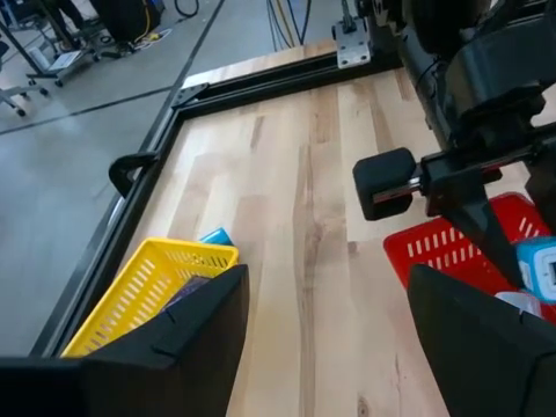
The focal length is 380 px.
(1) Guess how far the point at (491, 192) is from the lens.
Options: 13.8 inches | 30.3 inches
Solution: 13.8 inches
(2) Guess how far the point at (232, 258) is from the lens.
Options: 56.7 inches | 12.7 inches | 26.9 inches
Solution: 12.7 inches
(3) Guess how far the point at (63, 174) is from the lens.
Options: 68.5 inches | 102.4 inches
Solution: 102.4 inches
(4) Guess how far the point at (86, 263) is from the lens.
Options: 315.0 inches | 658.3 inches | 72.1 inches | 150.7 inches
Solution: 72.1 inches
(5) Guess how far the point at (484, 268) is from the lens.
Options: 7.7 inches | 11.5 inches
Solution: 11.5 inches
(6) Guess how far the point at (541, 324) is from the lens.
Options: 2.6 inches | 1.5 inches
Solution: 2.6 inches
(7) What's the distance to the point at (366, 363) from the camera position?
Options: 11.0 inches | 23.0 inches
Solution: 11.0 inches
